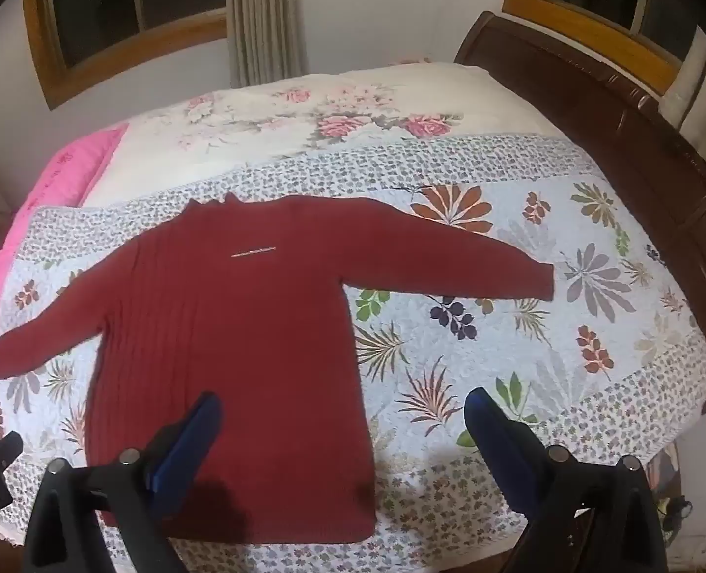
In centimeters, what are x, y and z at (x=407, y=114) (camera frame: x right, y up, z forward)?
(15.2, 47.3, 72.5)

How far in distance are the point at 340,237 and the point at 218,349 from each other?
0.875 feet

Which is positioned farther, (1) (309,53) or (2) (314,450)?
(1) (309,53)

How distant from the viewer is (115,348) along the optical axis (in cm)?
40.0

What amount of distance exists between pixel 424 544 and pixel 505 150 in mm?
781

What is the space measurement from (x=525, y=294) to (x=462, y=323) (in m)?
0.140

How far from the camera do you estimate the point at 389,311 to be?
46.1cm

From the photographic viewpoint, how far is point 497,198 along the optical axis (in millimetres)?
551

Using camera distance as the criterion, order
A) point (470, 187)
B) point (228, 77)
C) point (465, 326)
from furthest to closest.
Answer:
1. point (228, 77)
2. point (470, 187)
3. point (465, 326)

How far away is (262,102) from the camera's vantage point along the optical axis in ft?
2.839

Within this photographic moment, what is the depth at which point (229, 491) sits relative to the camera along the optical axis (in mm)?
302

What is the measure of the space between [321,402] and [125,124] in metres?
1.317

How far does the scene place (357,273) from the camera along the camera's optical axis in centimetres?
48.1

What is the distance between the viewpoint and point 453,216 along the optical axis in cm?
53.6

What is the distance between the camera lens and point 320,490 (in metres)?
0.314

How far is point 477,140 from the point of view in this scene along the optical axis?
61.8 cm

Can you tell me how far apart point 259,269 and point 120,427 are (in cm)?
35.5

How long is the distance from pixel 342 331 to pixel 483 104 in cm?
78.6

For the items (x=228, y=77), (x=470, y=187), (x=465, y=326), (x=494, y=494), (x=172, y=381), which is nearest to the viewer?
(x=494, y=494)

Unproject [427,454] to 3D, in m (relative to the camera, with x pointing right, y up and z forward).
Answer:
(0.098, -0.216, 0.340)

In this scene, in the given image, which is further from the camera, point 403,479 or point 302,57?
point 302,57

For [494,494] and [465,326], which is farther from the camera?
[465,326]

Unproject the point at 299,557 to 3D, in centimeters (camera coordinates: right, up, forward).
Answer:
(-6.5, -34.7, 26.8)
